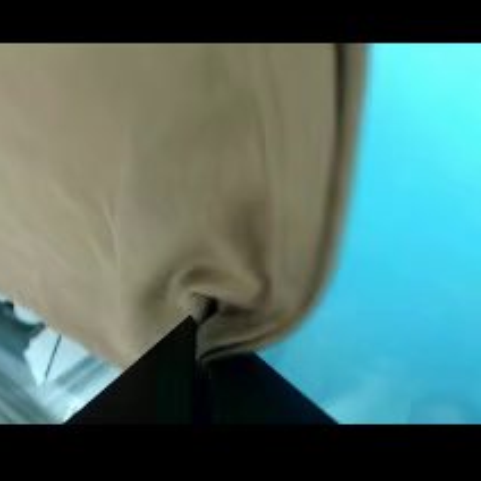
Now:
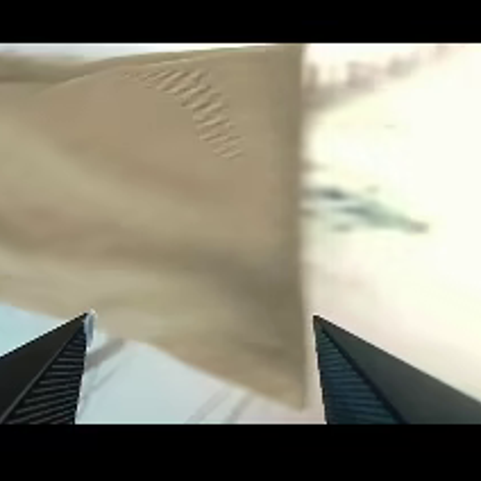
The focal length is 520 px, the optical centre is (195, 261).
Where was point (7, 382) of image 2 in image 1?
on the gripper
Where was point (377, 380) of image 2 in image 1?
on the gripper
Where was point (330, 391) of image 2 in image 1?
on the gripper
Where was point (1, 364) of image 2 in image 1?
on the gripper
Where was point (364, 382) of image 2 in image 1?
on the gripper
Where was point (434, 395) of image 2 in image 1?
on the gripper
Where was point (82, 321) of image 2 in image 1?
on the gripper
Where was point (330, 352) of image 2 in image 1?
on the gripper
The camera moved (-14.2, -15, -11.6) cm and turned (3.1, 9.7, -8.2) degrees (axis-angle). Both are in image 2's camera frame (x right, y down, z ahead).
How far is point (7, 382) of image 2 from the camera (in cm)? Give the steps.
Match in image 1: it moves with the camera, so can't triangulate
Depth: about 11.5 cm
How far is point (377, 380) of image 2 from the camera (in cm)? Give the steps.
Match in image 1: it moves with the camera, so can't triangulate
Depth: about 12.1 cm
